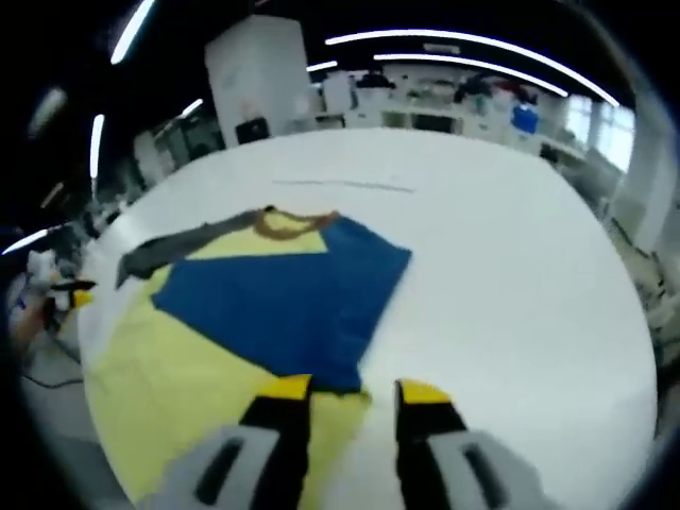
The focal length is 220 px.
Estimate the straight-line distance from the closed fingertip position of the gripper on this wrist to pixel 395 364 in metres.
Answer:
0.031

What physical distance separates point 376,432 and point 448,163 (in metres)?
0.519

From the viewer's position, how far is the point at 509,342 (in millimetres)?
140

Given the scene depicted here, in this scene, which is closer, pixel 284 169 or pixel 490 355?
pixel 490 355

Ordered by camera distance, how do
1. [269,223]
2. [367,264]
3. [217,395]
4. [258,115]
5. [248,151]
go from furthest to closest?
[258,115] → [248,151] → [269,223] → [367,264] → [217,395]

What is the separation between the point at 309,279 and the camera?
210 millimetres

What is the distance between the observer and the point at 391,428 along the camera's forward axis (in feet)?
0.378

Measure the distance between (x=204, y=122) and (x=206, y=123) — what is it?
0.261 feet

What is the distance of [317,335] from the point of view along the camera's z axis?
16.4cm

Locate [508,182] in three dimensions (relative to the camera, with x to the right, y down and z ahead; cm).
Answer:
(33.5, -19.5, 35.0)

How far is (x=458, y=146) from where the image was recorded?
548mm

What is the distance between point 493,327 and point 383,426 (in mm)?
117

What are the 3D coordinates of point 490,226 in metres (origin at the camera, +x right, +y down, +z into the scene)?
(0.187, -0.063, 0.247)

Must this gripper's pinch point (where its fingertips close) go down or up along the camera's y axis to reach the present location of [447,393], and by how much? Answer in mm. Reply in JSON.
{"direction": "down", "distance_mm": 26}

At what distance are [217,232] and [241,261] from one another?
0.403ft

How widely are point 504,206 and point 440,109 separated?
6.984ft

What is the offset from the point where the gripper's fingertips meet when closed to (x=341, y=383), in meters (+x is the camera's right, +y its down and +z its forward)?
(-0.016, 0.017, 0.008)

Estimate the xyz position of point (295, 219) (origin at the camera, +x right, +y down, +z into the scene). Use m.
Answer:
(-0.073, -0.077, 0.296)

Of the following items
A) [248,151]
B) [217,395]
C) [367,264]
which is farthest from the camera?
[248,151]

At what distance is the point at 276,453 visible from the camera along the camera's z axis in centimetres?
5.1

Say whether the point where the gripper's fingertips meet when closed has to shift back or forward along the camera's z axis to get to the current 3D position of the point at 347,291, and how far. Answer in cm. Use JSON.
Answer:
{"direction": "forward", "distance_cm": 6.5}

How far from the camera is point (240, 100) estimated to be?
1.885 meters

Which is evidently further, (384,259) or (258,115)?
(258,115)

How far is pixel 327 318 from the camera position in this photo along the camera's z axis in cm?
17.5

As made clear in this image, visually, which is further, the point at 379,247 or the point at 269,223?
the point at 269,223

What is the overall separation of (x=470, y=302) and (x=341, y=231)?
16.3 cm

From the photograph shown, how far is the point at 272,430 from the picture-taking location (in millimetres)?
64
